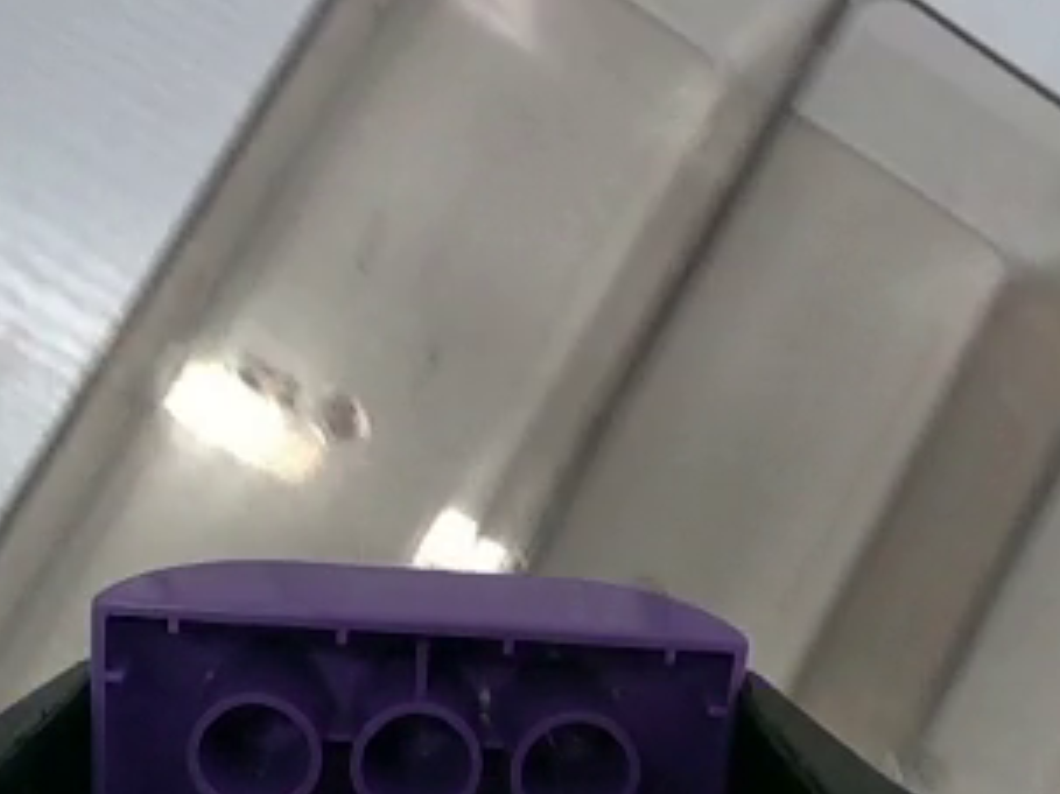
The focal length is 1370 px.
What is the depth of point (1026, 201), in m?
0.311
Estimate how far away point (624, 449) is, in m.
0.296
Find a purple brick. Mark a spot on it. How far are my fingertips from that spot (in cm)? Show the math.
Where the fingertips would meet: pixel (415, 693), depth ≈ 14.9 cm
Purple brick: pixel (404, 767), depth ≈ 12.7 cm
Forward = object depth − fingertip depth = 12.7 − 14.9 = -2.2 cm
Right of the fingertips ≈ 0.0 cm
Down from the fingertips ≈ 0.4 cm
Total distance = √(forward² + right² + down²) = √((-2.2)² + 0.0² + 0.4²) = 2.2 cm
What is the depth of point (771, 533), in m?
0.301
